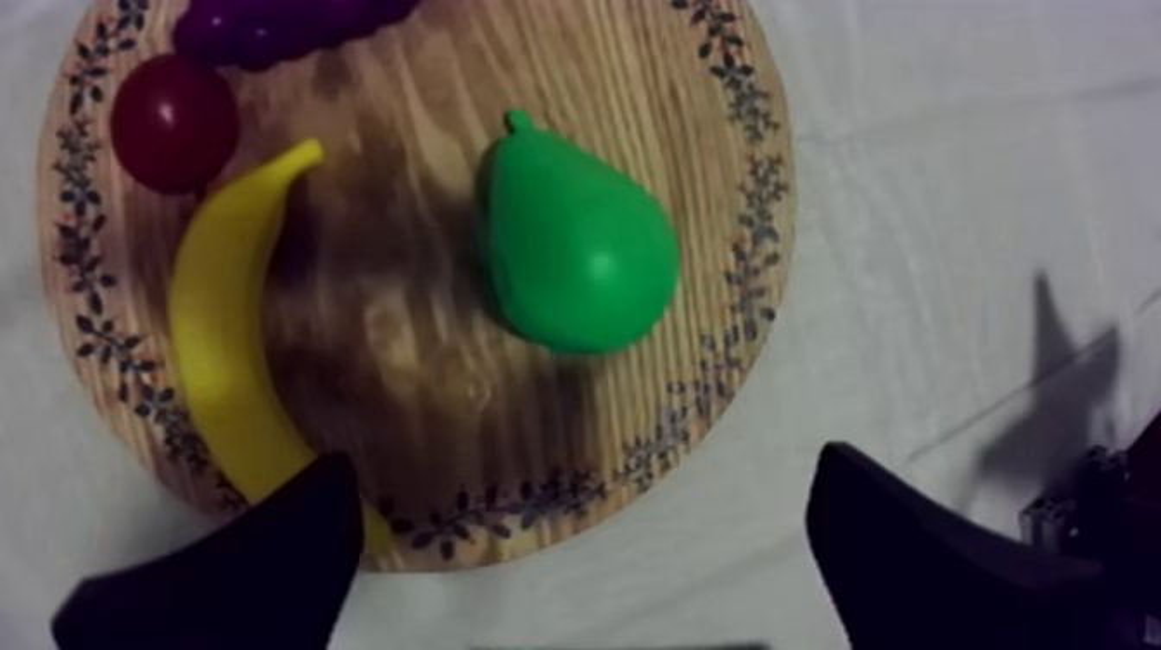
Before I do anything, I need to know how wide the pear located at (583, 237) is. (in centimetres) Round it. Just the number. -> 7
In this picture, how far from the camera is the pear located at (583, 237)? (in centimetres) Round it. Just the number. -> 21
